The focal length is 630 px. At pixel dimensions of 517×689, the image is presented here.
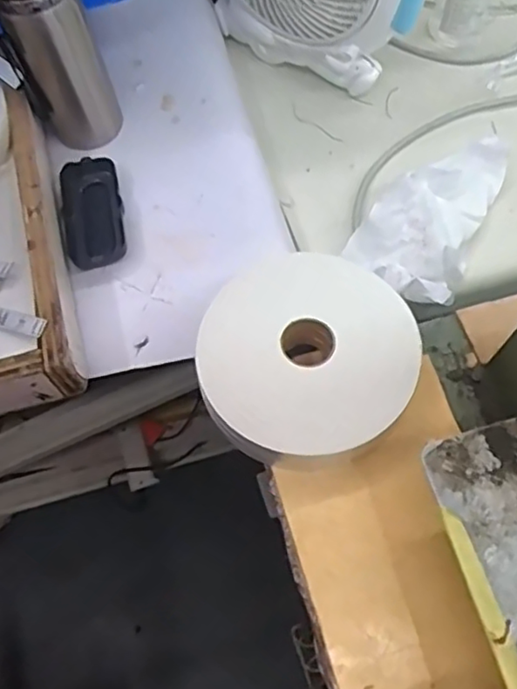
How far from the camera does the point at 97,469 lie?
3.439 feet

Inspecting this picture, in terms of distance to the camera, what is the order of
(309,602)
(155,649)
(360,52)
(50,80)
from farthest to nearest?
1. (155,649)
2. (360,52)
3. (50,80)
4. (309,602)

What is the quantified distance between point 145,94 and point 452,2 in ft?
1.197

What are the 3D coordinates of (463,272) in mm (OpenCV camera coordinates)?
(204, -72, 622)

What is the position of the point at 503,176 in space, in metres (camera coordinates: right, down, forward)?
(0.256, -0.175, 0.646)

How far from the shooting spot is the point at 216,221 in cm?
57.5

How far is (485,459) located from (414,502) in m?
0.091

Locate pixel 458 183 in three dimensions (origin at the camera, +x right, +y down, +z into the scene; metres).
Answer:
(0.206, -0.166, 0.640)

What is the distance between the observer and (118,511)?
1.288 metres

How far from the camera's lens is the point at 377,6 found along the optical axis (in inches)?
23.01

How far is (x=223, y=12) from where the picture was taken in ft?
2.330

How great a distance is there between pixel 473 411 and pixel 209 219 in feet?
0.931

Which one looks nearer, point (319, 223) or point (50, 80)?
point (50, 80)

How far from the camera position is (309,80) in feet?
2.361

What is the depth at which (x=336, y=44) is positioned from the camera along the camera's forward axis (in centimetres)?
63.4

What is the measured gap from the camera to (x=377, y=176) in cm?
66.9

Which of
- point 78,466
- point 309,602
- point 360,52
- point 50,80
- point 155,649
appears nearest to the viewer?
point 309,602

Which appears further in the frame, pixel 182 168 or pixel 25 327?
pixel 182 168

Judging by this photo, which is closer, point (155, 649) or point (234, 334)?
point (234, 334)

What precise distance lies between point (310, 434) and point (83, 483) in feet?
2.298

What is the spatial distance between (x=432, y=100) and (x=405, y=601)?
53.7 cm

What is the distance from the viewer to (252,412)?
45.5 centimetres

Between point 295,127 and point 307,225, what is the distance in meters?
0.127
